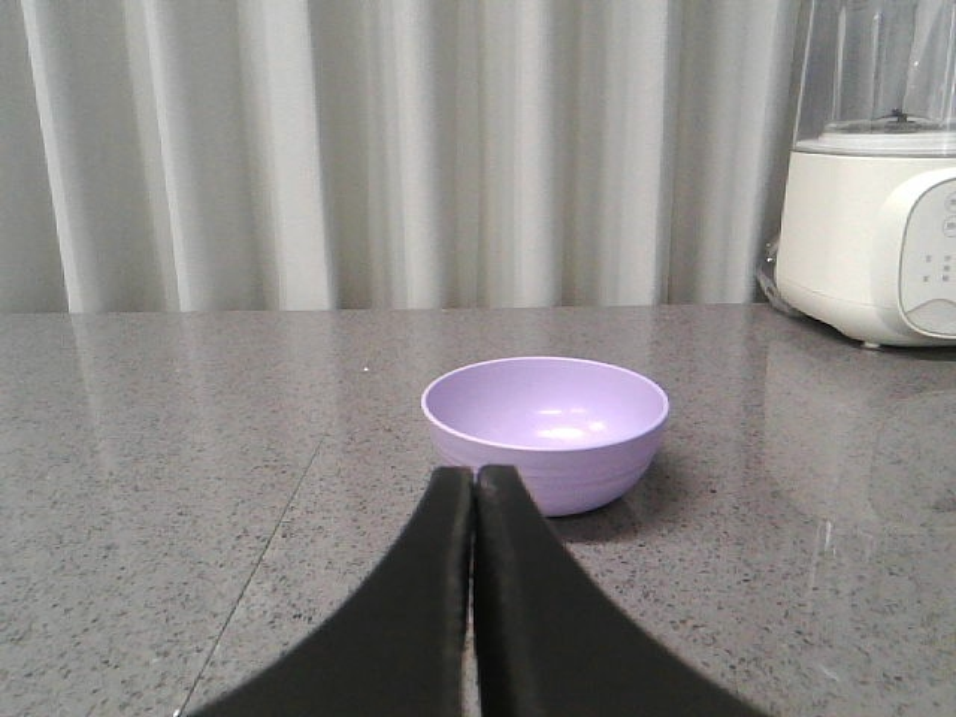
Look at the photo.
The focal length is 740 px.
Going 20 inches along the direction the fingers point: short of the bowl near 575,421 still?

no

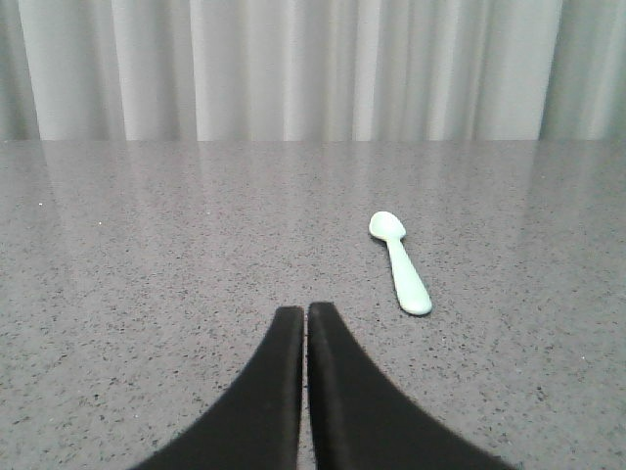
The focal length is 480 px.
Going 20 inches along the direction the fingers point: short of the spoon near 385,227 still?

no

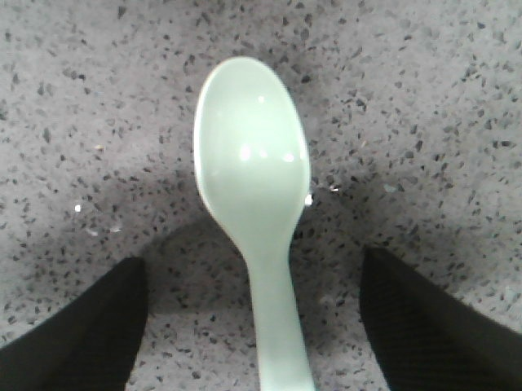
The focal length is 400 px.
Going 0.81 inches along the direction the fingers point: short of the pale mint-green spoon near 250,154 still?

no

